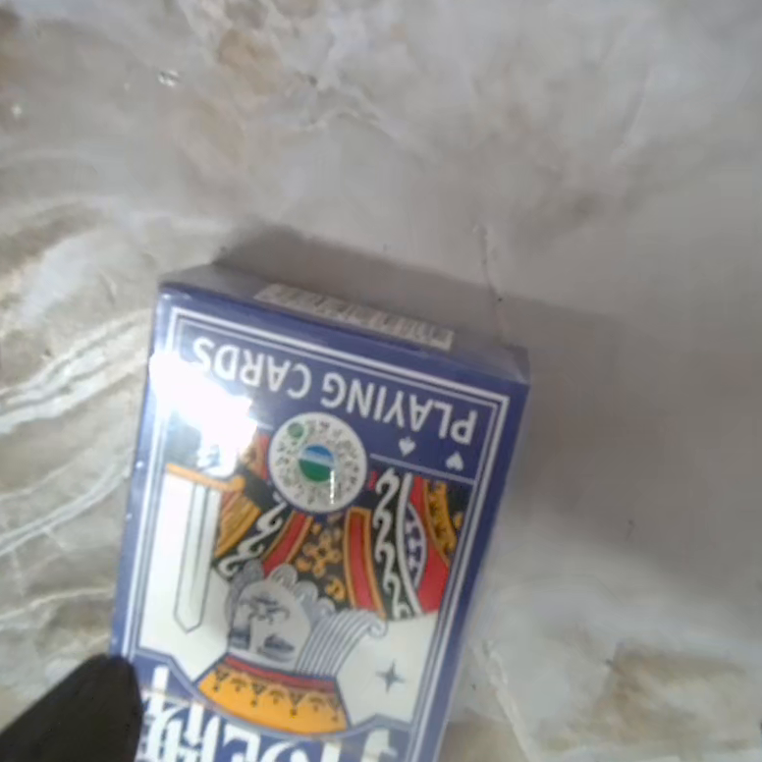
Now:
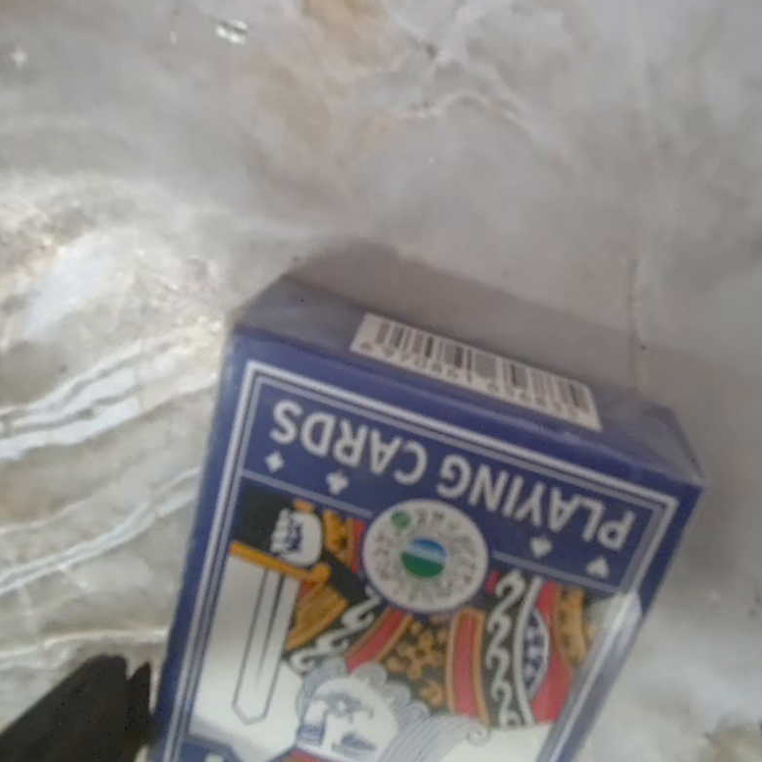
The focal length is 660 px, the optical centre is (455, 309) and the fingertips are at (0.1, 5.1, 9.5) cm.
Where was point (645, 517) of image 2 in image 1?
[486, 414]
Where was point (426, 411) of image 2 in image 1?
[308, 338]
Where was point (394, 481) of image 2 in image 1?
[287, 398]
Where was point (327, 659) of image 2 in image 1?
[247, 564]
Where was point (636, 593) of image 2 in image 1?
[488, 482]
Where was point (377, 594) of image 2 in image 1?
[283, 500]
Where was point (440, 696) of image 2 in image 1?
[342, 592]
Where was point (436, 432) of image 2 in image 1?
[316, 354]
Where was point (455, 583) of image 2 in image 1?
[344, 484]
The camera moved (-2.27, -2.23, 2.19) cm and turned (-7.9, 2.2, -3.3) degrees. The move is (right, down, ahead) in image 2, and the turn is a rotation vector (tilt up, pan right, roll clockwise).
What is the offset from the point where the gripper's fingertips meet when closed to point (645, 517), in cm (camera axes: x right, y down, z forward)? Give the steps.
Same point in image 1: (486, 414)
Lens distortion: small
Corrected for the turn = (486, 414) rotated by (7.9, -2.2, 3.3) degrees = (457, 323)
Disparity in y = 323 - 517 = -194 px
Pixels from centre = 323 - 309 = 14 px
Depth = (focal length * move down - pixels from centre * move ahead) / disparity = (660 * (-2.23) - 14 * 2.19) / (-194) = (-1471.8 - 30.66) / (-194) = -1502.46 / (-194) = 7.7 cm
Right of the camera = (x - centre x) * depth / focal length = (645 - 455) * 7.7 / 660 = 2.2 cm
Down from the camera = (y - centre y) * depth / focal length = (517 - 309) * 7.7 / 660 = 2.4 cm
Offset = (right, down, depth) - fingertips = (2.2, 2.4, 7.7) - (0.1, 5.1, 9.5) = (2.1, -2.7, -1.8) cm
Between the fingers? no
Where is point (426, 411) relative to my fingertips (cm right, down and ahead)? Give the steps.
Same point in image 1: (308, 338)
Lens distortion: small
Corrected for the turn = (308, 338) rotated by (7.9, -2.2, 3.3) degrees = (282, 237)
Disparity in y = 237 - 411 = -174 px
Pixels from centre = 237 - 309 = -72 px
Depth = (focal length * move down - pixels from centre * move ahead) / disparity = (660 * (-2.23) - (-72) * 2.19) / (-174) = (-1471.8 - (-157.68)) / (-174) = -1314.12 / (-174) = 7.6 cm
Right of the camera = (x - centre x) * depth / focal length = (426 - 455) * 7.6 / 660 = -0.3 cm
Down from the camera = (y - centre y) * depth / focal length = (411 - 309) * 7.6 / 660 = 1.2 cm
Offset = (right, down, depth) - fingertips = (-0.3, 1.2, 7.6) - (0.1, 5.1, 9.5) = (-0.4, -3.9, -1.9) cm
Between the fingers? no
